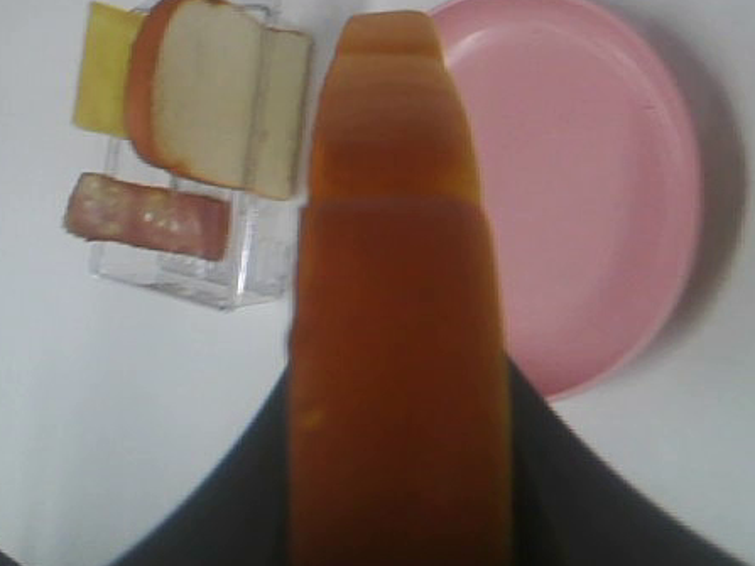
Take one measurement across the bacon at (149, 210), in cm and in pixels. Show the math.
Real span ~ 4.0 cm
Edge pixels: (142, 246), (154, 187)
Apparent span = sqrt((154 - 142)**2 + (246 - 187)**2) = 60 px
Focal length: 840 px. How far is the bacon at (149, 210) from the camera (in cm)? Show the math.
Distance = focal length * real span / apparent span = 840 * 4.0 / 60 = 56.0 cm
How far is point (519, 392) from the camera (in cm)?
10.1
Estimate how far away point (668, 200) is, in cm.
38.4
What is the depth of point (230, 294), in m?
0.51
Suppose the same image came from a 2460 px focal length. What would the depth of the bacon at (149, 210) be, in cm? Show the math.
Distance = focal length * real span / apparent span = 2460 * 4.0 / 60 = 164.0 cm
